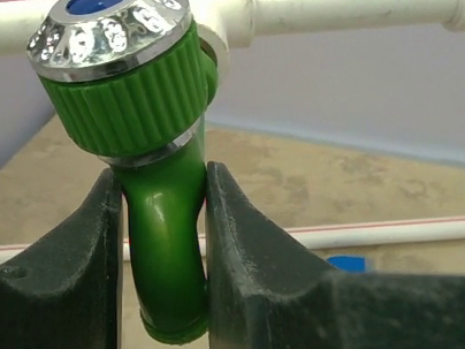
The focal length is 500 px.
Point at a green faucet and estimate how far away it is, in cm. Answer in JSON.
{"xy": [121, 61], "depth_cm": 10.2}
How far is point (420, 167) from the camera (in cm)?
67.1
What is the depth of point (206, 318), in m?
0.13
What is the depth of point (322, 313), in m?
0.04
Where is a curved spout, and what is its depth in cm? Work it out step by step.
Location: (161, 184)
Edges: (159, 162), (170, 343)
Apparent span = sqrt((170 - 159)**2 + (343 - 162)**2) = 181 px
Real span ~ 4.7 cm
Distance = focal length * real span / apparent span = 500 * 4.7 / 181 = 13.0 cm
